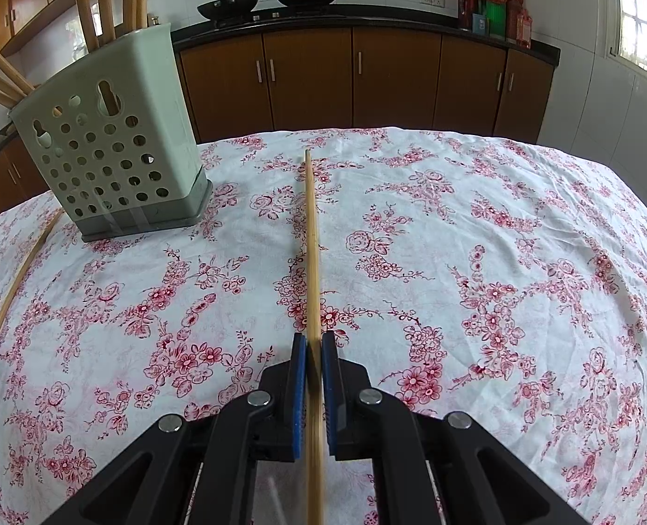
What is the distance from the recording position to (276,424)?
0.232 ft

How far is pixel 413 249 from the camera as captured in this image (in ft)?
0.55

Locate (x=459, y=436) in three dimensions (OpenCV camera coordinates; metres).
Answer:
(0.036, 0.045, 0.058)

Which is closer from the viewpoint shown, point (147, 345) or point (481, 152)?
point (147, 345)

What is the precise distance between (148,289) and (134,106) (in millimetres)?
110

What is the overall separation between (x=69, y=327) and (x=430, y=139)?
0.37m

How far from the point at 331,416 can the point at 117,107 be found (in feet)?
0.60

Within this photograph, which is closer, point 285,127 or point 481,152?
point 481,152

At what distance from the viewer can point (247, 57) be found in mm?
958

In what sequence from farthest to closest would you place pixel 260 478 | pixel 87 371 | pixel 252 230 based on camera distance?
pixel 252 230
pixel 87 371
pixel 260 478

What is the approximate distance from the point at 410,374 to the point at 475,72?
147.9 cm

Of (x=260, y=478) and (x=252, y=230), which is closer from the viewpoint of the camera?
(x=260, y=478)

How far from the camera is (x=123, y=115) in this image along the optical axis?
0.12 meters

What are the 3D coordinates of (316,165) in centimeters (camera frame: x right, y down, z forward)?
(-0.6, -8.3, 23.6)

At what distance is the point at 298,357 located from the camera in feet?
0.33

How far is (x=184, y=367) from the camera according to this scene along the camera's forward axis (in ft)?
0.39

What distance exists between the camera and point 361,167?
0.23 m

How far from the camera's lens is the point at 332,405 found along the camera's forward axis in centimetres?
7.7

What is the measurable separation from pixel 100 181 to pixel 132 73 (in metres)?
0.09

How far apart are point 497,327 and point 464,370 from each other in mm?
33

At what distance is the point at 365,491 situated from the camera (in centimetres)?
8.3

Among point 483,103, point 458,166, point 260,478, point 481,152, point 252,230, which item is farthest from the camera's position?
point 483,103

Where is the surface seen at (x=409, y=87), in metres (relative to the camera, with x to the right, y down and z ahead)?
(0.396, -0.799, 1.097)
